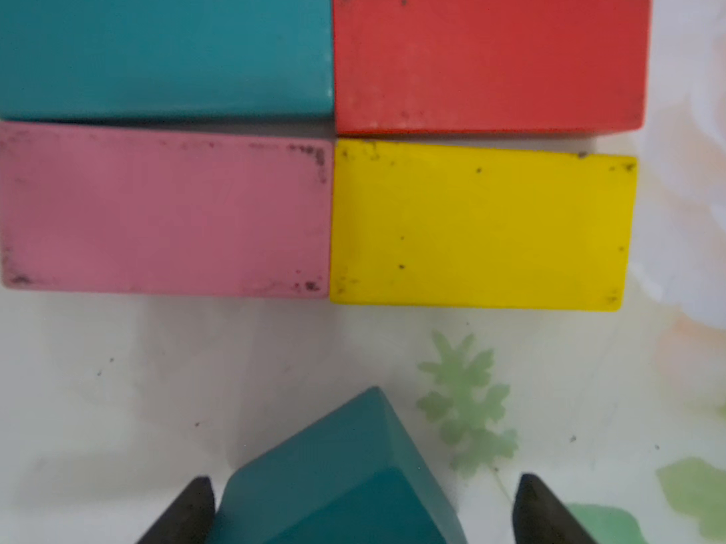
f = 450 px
**Question:** how much do i slide the jaws over and up or down so they're lined up on the slab at column 140, row 211
**Answer:** left 2 in; up 2 in

**Question:** From the fingertips, how would one move along the gripper's axes to arrive at the yellow block at column 461, row 225?
**Answer:** right 1 in; up 2 in; forward 1 in

**Question:** Is the separation between the teal wooden triangular block at column 336, row 523 and the tool tip below 0.39 in?
**Answer:** no

**Question:** What depth does the camera see the slab at column 140, row 211 at?
**Answer:** 3 in

